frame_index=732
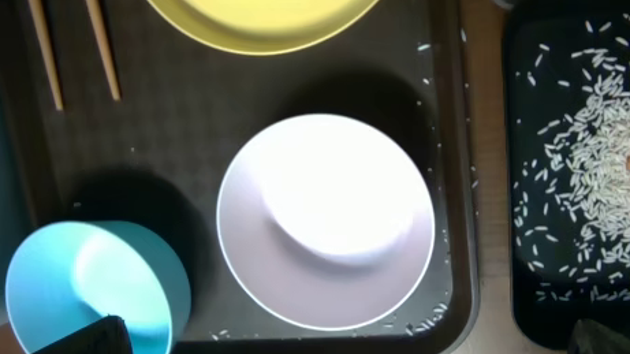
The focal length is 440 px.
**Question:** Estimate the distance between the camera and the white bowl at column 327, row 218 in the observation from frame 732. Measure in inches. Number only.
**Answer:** 11.0

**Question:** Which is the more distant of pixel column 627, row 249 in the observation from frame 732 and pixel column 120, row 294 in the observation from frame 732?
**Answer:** pixel column 120, row 294 in the observation from frame 732

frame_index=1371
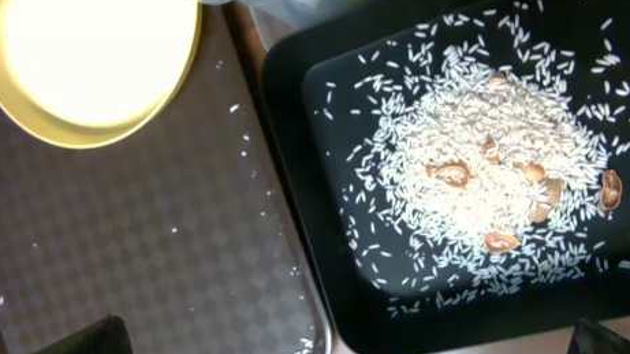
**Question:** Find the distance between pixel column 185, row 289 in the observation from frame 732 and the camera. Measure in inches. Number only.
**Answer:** 11.9

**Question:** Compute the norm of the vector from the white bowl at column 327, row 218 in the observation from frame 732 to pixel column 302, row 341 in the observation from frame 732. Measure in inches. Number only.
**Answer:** 3.6

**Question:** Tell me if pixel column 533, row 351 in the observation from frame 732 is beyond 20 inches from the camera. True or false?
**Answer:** false

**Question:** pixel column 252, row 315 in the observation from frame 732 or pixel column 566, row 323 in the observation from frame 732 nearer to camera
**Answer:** pixel column 566, row 323 in the observation from frame 732

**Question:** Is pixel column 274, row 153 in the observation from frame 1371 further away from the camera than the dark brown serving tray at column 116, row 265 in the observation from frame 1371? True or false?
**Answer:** false

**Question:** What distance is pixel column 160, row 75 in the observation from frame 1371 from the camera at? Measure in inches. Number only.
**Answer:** 12.2

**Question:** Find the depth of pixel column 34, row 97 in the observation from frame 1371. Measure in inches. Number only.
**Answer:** 13.4

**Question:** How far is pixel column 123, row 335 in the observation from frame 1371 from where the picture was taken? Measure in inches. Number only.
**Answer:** 3.8

